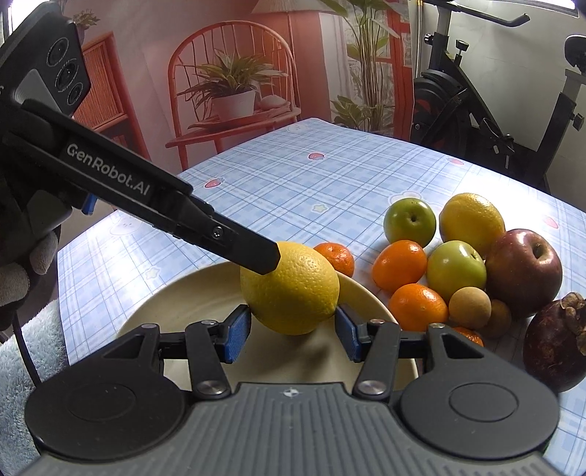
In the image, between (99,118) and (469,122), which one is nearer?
(99,118)

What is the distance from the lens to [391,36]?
2.490 feet

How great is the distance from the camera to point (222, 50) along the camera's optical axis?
662mm

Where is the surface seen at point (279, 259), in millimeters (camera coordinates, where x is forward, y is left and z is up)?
(121, 4, -8)

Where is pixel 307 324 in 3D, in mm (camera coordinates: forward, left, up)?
(128, -9, -40)

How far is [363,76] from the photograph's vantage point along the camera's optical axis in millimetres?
843

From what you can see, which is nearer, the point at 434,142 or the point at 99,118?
the point at 99,118

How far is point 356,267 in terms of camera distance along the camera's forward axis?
218 mm

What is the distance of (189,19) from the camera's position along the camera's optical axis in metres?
0.566

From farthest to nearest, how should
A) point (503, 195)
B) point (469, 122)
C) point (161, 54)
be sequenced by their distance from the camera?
point (469, 122)
point (161, 54)
point (503, 195)

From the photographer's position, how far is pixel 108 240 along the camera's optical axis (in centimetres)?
31.3

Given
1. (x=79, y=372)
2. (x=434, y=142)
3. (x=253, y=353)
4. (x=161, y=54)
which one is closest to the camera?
(x=79, y=372)

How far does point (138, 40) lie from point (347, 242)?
2.738 ft

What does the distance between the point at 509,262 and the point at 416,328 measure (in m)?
0.079

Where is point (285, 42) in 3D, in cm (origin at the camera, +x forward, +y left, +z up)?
(70.3, 1.4, 63.2)

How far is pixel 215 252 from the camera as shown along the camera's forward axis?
11.4 centimetres

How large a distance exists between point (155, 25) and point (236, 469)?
928 mm

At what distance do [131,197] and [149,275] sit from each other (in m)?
0.197

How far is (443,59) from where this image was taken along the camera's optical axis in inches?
30.87

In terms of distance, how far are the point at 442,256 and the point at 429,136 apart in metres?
1.114

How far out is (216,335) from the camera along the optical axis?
9.5 cm

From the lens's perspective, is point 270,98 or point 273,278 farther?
point 270,98

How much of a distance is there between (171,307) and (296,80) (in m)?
0.849
